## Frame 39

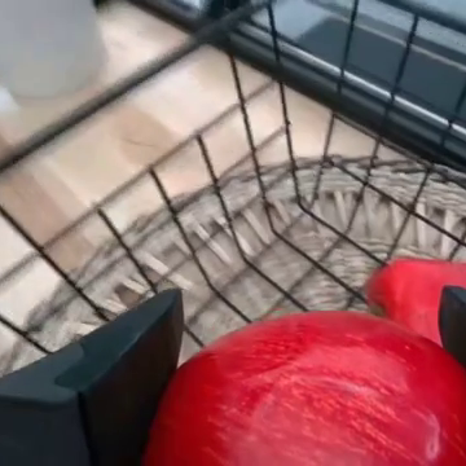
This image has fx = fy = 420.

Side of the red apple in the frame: right.
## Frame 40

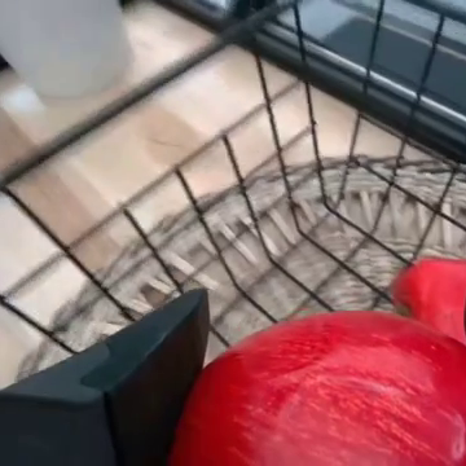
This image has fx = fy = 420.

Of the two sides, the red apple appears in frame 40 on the right.
